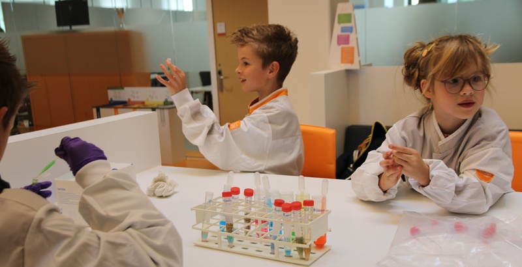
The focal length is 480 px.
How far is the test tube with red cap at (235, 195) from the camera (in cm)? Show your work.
Opposite edges: (235, 186), (235, 202)
Real span ≈ 4.4 cm
Apparent span = 202 - 186 = 16 px
Distance from the camera = focal length × real span / apparent span = 480 × 4.4 / 16 = 132.0 cm
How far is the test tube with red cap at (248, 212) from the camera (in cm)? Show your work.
Opposite edges: (247, 188), (247, 234)
Real span ≈ 12.8 cm
Apparent span = 234 - 188 = 46 px
Distance from the camera = focal length × real span / apparent span = 480 × 12.8 / 46 = 133.6 cm
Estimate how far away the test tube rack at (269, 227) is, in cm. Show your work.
Opposite edges: (192, 208), (328, 232)
Real span ≈ 35.0 cm
Apparent span = √((328 - 192)² + (232 - 208)²) = 138 px
Distance from the camera = focal length × real span / apparent span = 480 × 35.0 / 138 = 121.7 cm
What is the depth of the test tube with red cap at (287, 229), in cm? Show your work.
Opposite edges: (286, 202), (287, 257)
Real span ≈ 12.9 cm
Apparent span = √((287 - 286)² + (257 - 202)²) = 55 px
Distance from the camera = focal length × real span / apparent span = 480 × 12.9 / 55 = 112.6 cm
